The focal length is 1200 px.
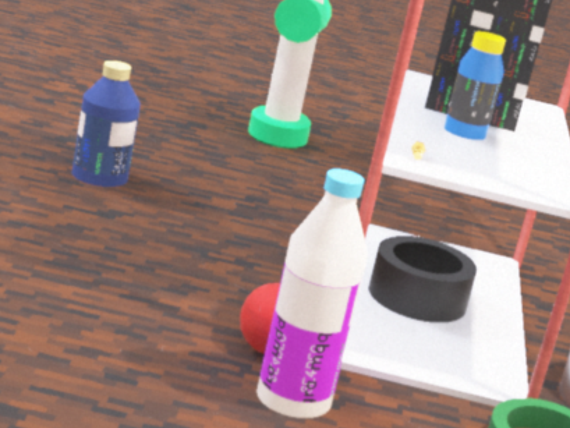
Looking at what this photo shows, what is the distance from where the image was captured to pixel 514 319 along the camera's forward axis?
4.155ft

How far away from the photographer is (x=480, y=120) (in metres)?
1.153

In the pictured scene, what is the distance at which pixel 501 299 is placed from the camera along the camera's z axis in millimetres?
1310

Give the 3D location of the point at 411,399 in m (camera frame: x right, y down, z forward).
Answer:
(0.115, 0.168, 1.085)

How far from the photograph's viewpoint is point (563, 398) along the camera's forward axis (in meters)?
1.139

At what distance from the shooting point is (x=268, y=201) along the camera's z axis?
1.461 m

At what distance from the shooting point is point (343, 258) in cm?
96.9

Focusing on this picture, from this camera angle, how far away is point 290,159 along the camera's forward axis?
1.618 m

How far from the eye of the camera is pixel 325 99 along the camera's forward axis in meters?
1.916

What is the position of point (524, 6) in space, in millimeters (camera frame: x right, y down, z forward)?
(238, -207, 1170)

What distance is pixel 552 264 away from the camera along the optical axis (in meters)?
1.456

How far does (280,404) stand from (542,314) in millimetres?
415

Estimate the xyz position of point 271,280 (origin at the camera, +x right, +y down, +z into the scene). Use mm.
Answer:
(-14, 70, 1257)
